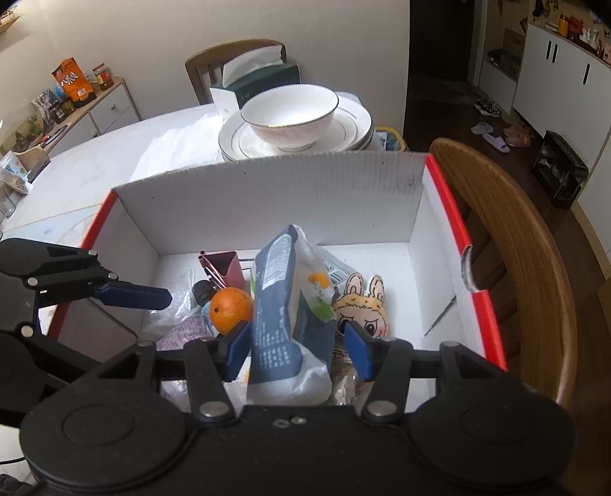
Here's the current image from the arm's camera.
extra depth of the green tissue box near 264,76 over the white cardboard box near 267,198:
17 cm
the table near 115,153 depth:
49 cm
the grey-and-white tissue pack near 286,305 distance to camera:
13 cm
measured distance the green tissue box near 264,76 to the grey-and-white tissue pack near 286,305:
43 cm
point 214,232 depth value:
27 cm
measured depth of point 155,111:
112 cm
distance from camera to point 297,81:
45 cm
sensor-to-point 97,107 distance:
83 cm
